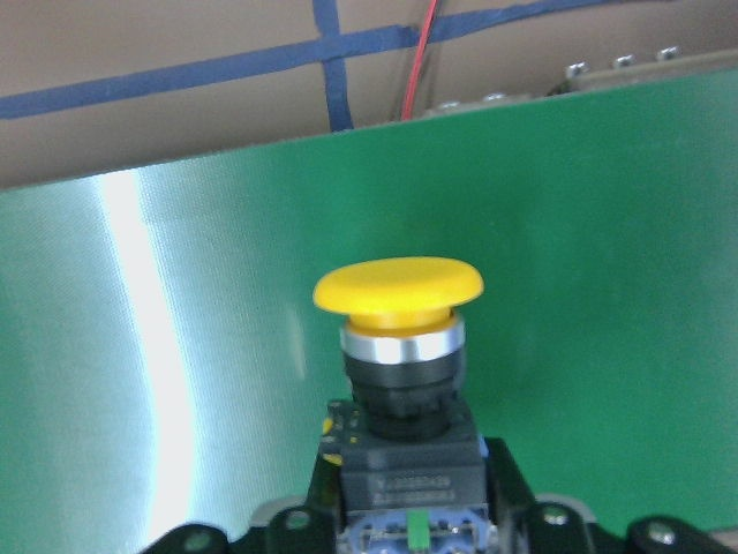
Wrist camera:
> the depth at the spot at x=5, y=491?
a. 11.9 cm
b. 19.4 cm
b
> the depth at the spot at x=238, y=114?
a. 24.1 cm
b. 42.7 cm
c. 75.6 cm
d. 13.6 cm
a
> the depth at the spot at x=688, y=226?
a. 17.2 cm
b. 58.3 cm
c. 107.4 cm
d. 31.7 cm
a
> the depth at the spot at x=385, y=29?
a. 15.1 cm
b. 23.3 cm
b
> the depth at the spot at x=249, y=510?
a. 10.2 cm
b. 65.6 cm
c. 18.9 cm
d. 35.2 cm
c
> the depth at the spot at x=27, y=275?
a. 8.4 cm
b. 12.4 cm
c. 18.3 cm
c
